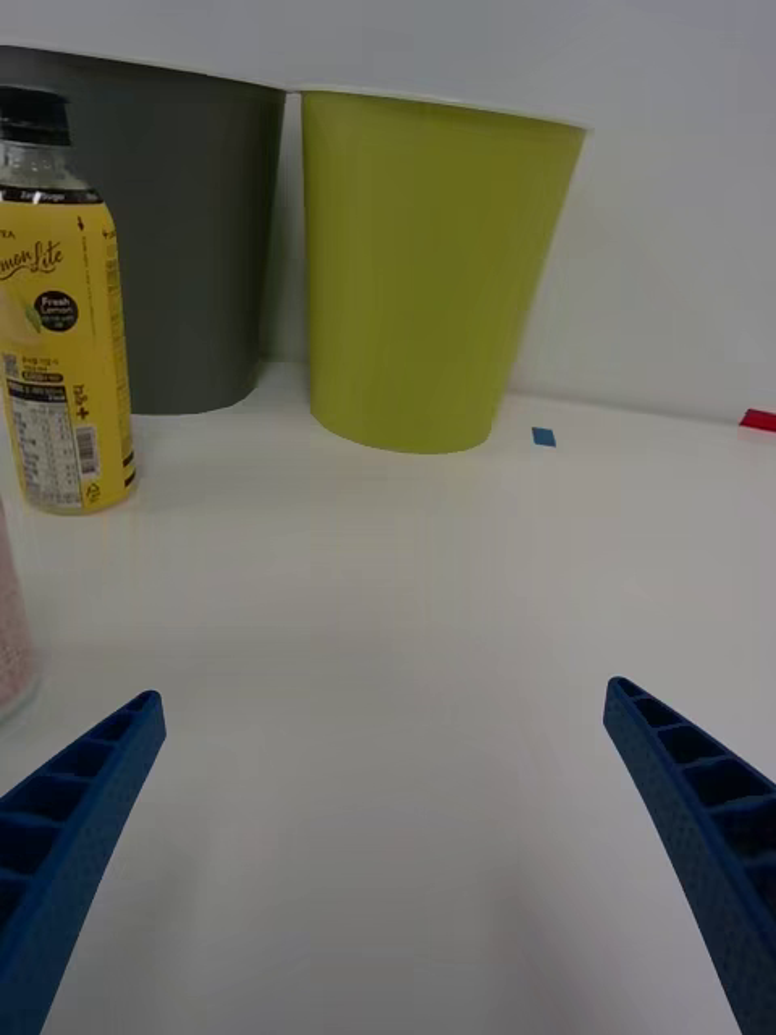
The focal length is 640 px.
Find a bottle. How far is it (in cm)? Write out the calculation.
Pixel: (63, 358)
Edges: (40, 91), (75, 513)
Apparent span = sqrt((75 - 40)**2 + (513 - 91)**2) = 423 px
Real span ~ 20.6 cm
Distance = focal length * real span / apparent span = 640 * 20.6 / 423 = 31.2 cm
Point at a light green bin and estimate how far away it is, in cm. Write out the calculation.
Pixel: (424, 261)
Edges: (391, 449), (445, 106)
Apparent span = sqrt((445 - 391)**2 + (449 - 106)**2) = 347 px
Real span ~ 22.5 cm
Distance = focal length * real span / apparent span = 640 * 22.5 / 347 = 41.5 cm
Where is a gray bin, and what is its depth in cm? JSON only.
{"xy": [189, 188], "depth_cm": 41.2}
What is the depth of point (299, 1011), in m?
0.175
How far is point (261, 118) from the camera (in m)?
0.420
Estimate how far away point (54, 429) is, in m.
0.333
